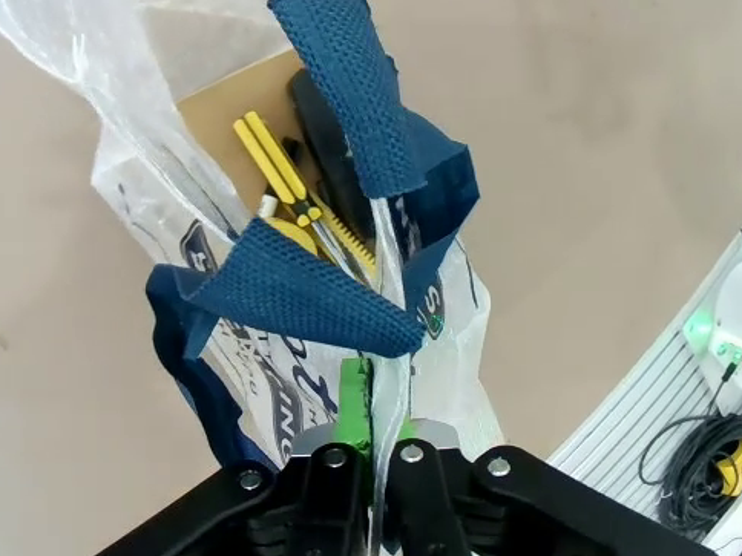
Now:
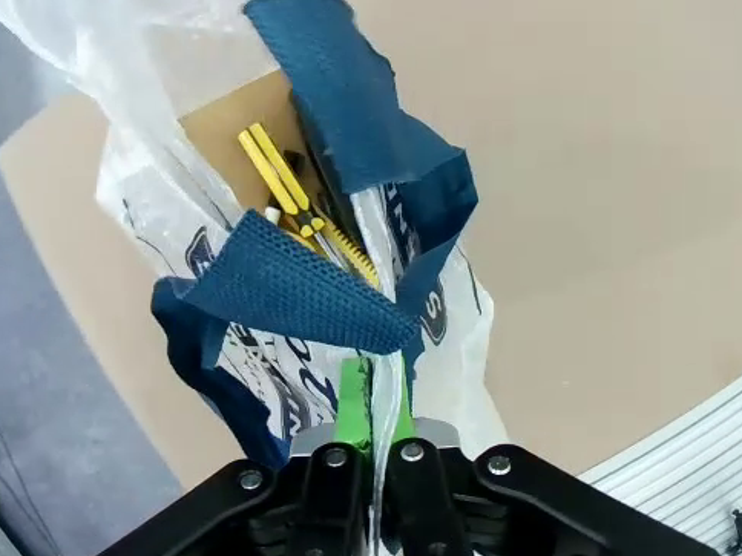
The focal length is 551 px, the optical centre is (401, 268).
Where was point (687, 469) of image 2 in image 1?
hidden
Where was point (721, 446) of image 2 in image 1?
hidden
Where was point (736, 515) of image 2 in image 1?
hidden
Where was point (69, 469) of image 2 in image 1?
out of view
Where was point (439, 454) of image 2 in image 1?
on the gripper
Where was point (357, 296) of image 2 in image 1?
moved
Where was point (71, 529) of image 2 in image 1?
out of view
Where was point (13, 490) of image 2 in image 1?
out of view
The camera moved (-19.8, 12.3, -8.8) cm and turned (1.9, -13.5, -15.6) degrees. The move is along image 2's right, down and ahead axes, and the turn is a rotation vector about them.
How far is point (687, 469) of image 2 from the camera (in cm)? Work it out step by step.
Match in image 1: hidden, so can't triangulate
Depth ~ 72.5 cm
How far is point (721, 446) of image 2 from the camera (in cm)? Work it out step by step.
Match in image 1: hidden, so can't triangulate
Depth ~ 71.5 cm
